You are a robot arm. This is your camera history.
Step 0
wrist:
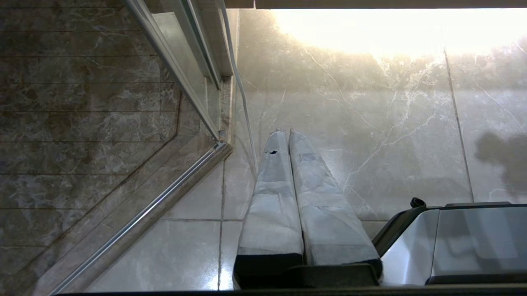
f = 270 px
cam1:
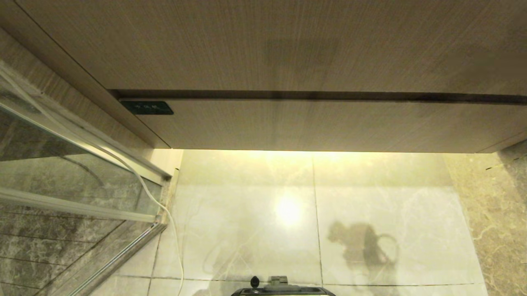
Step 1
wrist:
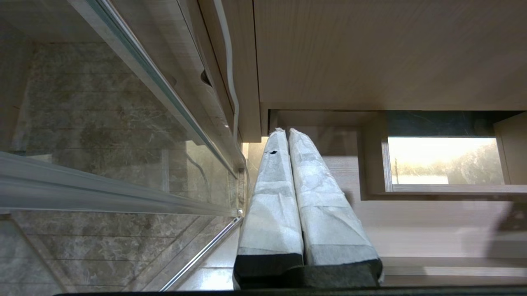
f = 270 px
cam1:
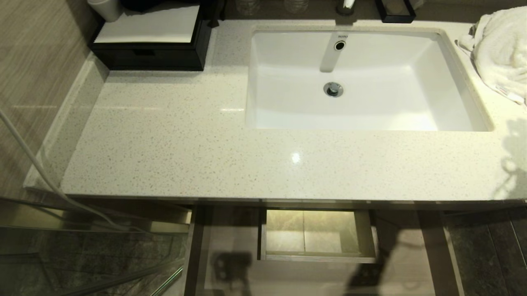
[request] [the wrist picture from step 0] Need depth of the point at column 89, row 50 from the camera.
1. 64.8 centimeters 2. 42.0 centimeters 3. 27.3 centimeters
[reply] 1. 64.8 centimeters
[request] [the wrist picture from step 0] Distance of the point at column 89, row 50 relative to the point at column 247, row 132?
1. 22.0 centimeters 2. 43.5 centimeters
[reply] 2. 43.5 centimeters
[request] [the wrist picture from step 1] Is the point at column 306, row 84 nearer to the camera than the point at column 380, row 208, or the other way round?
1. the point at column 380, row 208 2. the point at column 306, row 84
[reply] 2. the point at column 306, row 84
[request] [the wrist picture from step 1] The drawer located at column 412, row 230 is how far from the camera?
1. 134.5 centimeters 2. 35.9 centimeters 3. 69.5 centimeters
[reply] 3. 69.5 centimeters
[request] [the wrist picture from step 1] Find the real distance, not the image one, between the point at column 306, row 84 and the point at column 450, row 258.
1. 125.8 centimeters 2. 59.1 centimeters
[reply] 2. 59.1 centimeters
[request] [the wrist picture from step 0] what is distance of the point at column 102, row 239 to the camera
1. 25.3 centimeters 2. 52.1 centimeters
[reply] 2. 52.1 centimeters
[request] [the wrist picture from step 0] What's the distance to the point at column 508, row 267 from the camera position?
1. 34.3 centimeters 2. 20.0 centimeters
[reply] 1. 34.3 centimeters
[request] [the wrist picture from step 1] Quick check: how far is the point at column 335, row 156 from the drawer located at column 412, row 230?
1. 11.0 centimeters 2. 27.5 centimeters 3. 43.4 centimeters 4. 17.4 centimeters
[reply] 2. 27.5 centimeters
